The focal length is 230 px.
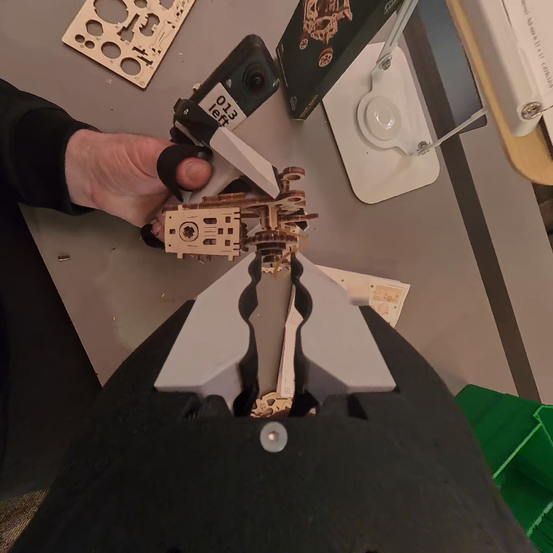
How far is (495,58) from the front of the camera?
18.4 centimetres

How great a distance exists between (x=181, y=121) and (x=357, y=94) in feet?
0.974

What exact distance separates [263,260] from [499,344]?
1.601 ft

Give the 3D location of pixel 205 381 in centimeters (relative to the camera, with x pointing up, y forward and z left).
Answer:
(-2.9, 6.4, 2.0)

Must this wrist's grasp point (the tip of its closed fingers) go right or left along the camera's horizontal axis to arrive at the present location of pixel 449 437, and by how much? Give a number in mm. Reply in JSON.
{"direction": "right", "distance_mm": 39}

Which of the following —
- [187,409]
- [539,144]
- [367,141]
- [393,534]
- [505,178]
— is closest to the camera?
[393,534]

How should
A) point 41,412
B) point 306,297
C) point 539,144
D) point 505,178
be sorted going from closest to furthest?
point 306,297 → point 539,144 → point 41,412 → point 505,178

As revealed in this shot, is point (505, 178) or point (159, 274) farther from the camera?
point (505, 178)

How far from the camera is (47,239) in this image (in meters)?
0.249

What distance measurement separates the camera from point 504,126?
0.204 metres

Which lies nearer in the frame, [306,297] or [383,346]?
[383,346]

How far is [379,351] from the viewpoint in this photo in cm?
7.3

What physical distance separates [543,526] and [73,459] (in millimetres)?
612

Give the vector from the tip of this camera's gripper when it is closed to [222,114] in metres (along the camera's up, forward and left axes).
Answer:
(0.147, 0.078, 0.054)

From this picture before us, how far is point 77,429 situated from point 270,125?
43.1cm

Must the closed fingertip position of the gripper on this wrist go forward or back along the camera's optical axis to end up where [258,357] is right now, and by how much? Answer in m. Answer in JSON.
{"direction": "forward", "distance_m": 0.150}

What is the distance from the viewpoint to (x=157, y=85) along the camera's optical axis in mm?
280

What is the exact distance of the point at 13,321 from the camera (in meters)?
0.240

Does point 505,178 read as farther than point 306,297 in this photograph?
Yes

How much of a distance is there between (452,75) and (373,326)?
0.541 metres

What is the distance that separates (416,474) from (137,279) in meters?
0.296

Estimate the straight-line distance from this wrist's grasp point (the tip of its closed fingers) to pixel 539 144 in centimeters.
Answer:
24.9

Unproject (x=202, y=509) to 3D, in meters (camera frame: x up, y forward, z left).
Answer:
(-0.040, 0.040, 0.013)

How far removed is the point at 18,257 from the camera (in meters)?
0.243

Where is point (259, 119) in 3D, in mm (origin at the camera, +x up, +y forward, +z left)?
(209, 310, 23)

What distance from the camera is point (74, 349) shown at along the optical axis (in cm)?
25.3

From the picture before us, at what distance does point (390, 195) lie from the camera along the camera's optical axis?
354 millimetres
